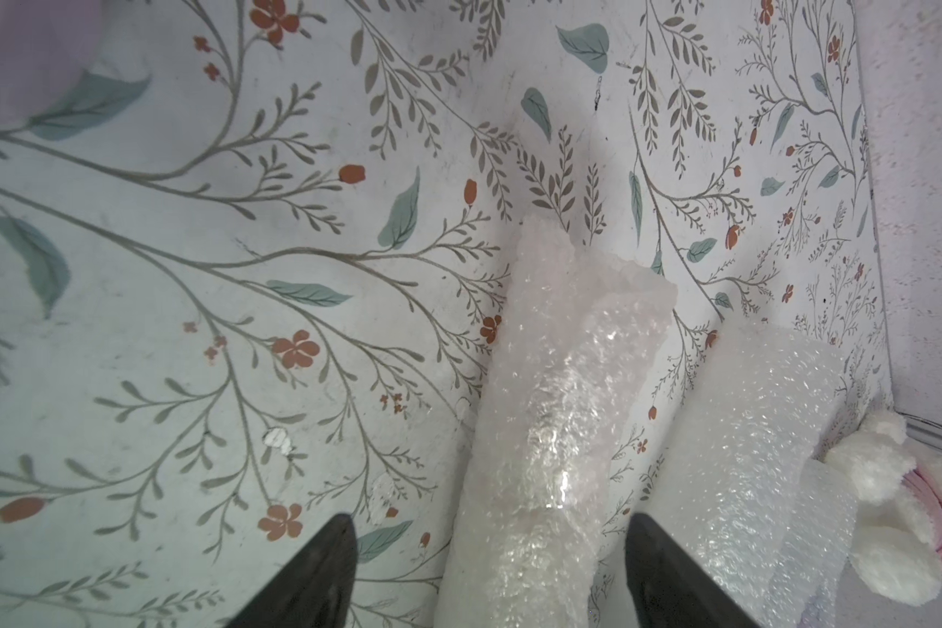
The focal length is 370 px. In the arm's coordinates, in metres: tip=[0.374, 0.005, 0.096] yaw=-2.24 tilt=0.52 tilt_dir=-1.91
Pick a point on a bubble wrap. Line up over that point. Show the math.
Bubble wrap: at (810, 561)
Where the gripper would land: (402, 382)
Offset right in the picture ~ 0.350 m
Offset up in the picture ~ -0.226 m
Picture right, in the arm's axes = (cos(yaw), sin(yaw)) = (cos(-2.24), sin(-2.24)) = (-0.620, -0.784)
Picture up, in the arm's axes = (-sin(yaw), cos(yaw)) = (0.784, -0.620)
Move = offset right * picture right + offset up * picture up = 0.350 * (-0.620, -0.784) + (-0.226) * (0.784, -0.620) = (-0.394, -0.134) m
Target = tip + move = (0.374, 0.005) + (-0.394, -0.134) = (-0.020, -0.129) m
Distance to move = sqrt((-0.394)**2 + (-0.134)**2) = 0.416 m
Already lined up (within 0.02 m)? 0.416 >= 0.02, so no
